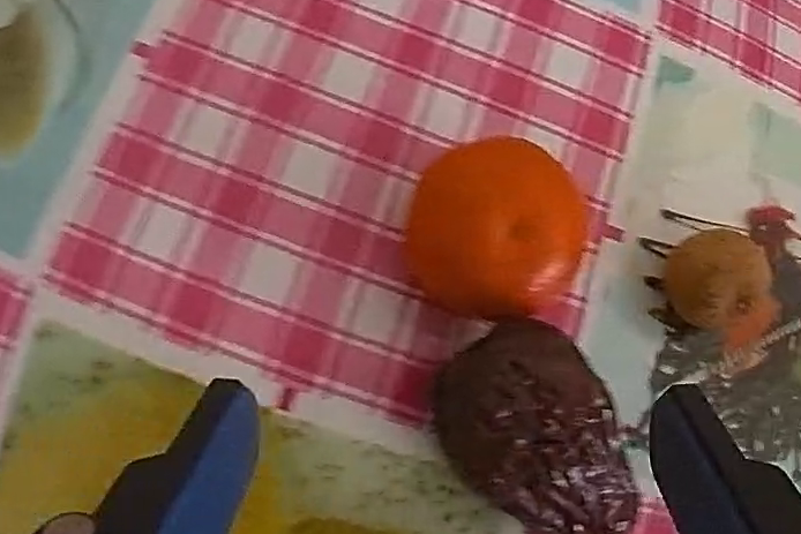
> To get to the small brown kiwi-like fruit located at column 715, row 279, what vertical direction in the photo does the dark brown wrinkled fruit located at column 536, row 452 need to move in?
up
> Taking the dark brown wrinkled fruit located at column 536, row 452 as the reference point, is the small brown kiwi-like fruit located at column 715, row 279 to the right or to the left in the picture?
right
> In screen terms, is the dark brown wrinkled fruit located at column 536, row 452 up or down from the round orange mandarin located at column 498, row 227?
down
